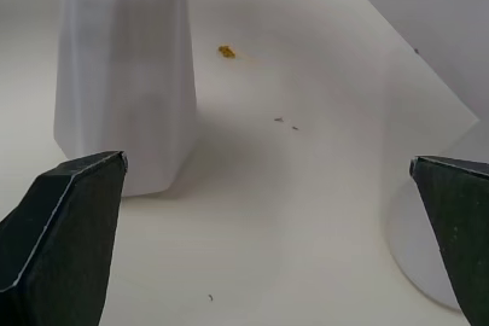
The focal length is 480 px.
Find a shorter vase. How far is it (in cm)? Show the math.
Position in the image: (123, 58)
Edge pixels: (59, 51), (191, 51)
Apparent size = 191 - 59 = 132 px
True size ≈ 5.8 cm
Depth = focal length * true size / apparent size = 480 * 5.8 / 132 = 21.1 cm
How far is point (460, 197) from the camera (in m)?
0.086
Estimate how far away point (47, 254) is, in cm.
6.4
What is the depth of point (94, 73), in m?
0.205
